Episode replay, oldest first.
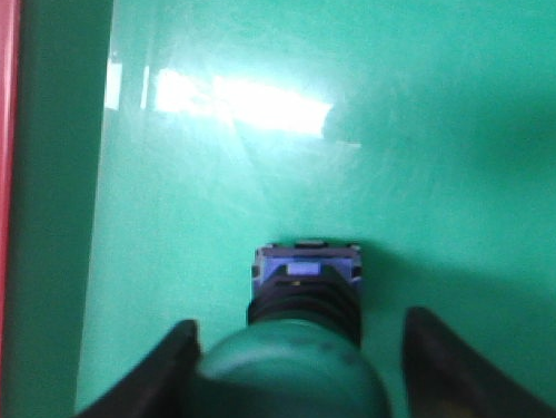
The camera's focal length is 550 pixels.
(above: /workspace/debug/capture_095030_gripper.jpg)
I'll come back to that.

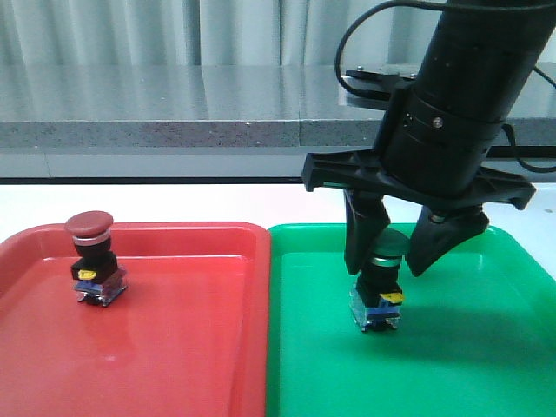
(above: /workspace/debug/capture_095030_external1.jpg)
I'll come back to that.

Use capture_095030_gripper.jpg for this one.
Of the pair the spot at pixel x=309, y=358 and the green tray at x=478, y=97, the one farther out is the green tray at x=478, y=97.
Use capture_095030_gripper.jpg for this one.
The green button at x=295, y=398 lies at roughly 92 mm from the camera.
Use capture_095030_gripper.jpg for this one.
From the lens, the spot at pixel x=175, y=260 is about 185 mm away.
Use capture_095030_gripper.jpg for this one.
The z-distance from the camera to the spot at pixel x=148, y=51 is 178 mm.
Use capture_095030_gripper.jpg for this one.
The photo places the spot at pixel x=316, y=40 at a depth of 169 mm.
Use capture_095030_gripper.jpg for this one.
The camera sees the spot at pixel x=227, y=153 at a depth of 178 mm.
